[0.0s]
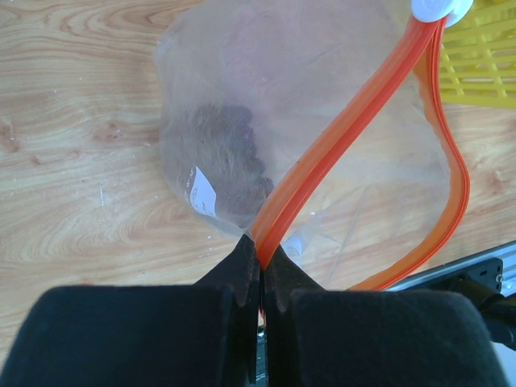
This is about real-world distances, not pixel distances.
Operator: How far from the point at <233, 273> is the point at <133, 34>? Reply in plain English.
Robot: Roughly 0.300 metres in a straight line.
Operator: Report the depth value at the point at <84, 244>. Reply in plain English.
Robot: Depth: 0.329 metres.
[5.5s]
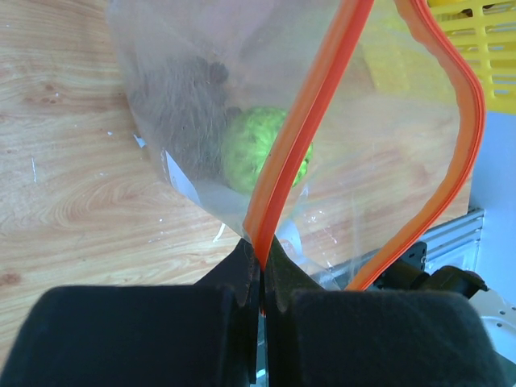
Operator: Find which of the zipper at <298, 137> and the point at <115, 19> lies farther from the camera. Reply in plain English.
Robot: My answer is the point at <115, 19>.
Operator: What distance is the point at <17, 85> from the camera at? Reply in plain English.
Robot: About 0.255 metres.
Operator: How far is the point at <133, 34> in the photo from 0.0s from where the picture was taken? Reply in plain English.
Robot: That's 0.301 metres.
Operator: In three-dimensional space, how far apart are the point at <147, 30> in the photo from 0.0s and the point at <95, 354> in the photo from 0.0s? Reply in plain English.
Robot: Around 0.340 metres.
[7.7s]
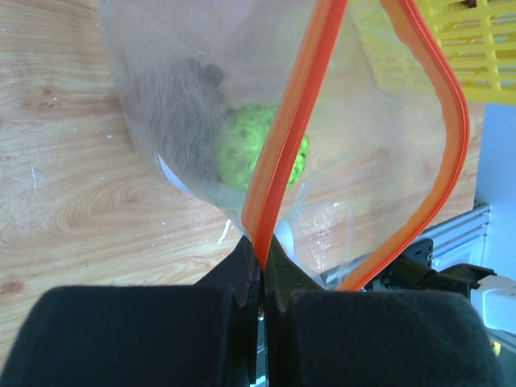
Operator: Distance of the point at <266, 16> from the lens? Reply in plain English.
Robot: 0.336 metres or so.
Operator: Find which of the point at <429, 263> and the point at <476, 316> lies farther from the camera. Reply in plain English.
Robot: Farther: the point at <429, 263>
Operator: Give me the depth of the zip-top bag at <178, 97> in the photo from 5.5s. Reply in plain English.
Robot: Roughly 0.310 metres.
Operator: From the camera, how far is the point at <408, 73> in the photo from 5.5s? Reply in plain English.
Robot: Its depth is about 0.444 metres.
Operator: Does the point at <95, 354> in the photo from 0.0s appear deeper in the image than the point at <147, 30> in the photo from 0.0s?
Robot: No.
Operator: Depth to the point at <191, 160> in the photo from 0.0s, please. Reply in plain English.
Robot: Looks like 0.341 metres.
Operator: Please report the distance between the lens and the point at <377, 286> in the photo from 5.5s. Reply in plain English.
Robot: I'd estimate 0.550 metres.
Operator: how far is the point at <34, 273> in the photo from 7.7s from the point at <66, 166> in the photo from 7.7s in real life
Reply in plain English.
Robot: Approximately 0.104 metres.
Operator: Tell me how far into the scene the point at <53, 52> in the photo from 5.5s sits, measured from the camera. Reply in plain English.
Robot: Approximately 0.260 metres.
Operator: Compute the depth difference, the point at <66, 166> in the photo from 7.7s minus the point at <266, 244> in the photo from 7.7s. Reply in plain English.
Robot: The gap is 0.166 metres.
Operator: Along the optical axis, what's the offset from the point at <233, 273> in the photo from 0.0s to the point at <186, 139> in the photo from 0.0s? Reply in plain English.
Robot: The point at <186, 139> in the photo from 0.0s is farther by 0.247 metres.
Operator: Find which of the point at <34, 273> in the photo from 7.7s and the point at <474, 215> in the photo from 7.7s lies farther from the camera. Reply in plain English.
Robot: The more distant is the point at <474, 215> in the photo from 7.7s.
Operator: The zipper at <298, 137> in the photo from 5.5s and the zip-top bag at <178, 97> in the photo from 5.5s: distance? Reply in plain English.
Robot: About 0.231 metres apart.
